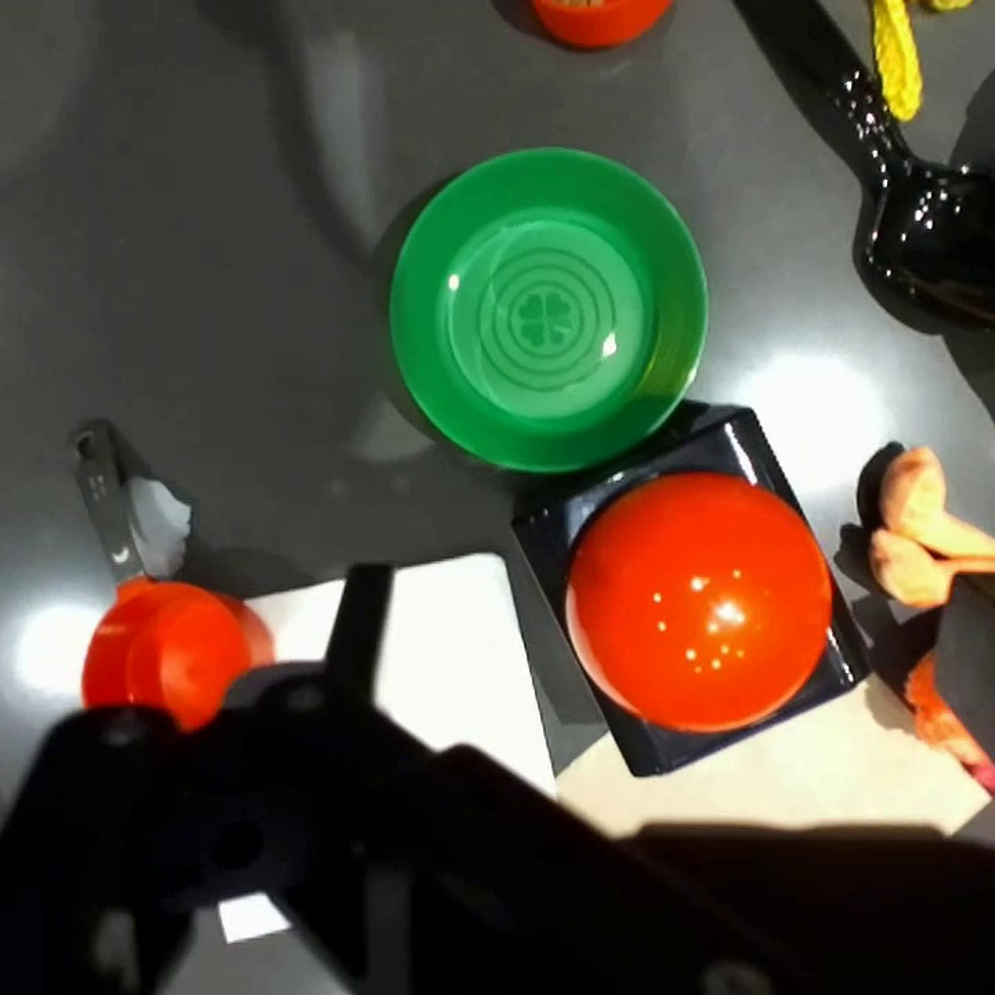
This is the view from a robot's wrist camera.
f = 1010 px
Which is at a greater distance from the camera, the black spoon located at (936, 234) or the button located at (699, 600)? The black spoon
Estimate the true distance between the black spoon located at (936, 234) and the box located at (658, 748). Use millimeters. 226mm
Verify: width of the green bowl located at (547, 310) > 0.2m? Nope
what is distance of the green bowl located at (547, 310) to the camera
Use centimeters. 42.3cm
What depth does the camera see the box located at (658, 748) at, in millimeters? 369mm
